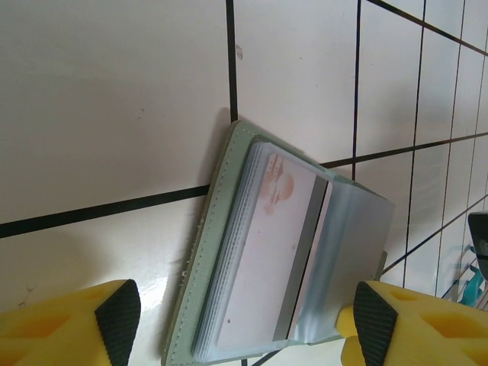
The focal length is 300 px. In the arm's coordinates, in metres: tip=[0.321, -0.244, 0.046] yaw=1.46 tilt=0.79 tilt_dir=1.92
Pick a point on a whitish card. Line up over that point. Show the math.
Whitish card: at (267, 252)
Spot straight below the gripper: (189, 263)
Error right in the picture ≈ 0.038 m
Error up in the picture ≈ -0.004 m
Picture right, in the arm's axes = (cos(yaw), sin(yaw)) = (cos(1.46), sin(1.46)) = (0.111, 0.994)
Picture up, in the arm's axes = (-sin(yaw), cos(yaw)) = (-0.994, 0.111)
Move = error right × picture right + error up × picture up = 0.038 × (0.111, 0.994) + (-0.004) × (-0.994, 0.111) = (0.008, 0.037) m
New position = tip + move = (0.321, -0.244) + (0.008, 0.037) = (0.329, -0.207) m
Length of the move = √(0.008² + 0.037²) = 0.038 m
Lined up to begin with (within 0.02 m)? 0.038 ≥ 0.02, so no
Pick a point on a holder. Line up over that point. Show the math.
Holder: at (222, 207)
Spot straight below the gripper: (189, 263)
Error right in the picture ≈ 0.015 m
Error up in the picture ≈ 0.020 m
Picture right, in the arm's axes = (cos(yaw), sin(yaw)) = (cos(1.46), sin(1.46)) = (0.111, 0.994)
Picture up, in the arm's axes = (-sin(yaw), cos(yaw)) = (-0.994, 0.111)
Move = error right × picture right + error up × picture up = 0.015 × (0.111, 0.994) + 0.020 × (-0.994, 0.111) = (-0.018, 0.017) m
New position = tip + move = (0.321, -0.244) + (-0.018, 0.017) = (0.303, -0.227) m
Length of the move = √((-0.018)² + 0.017²) = 0.025 m
Lined up to begin with (within 0.02 m)? 0.025 ≥ 0.02, so no
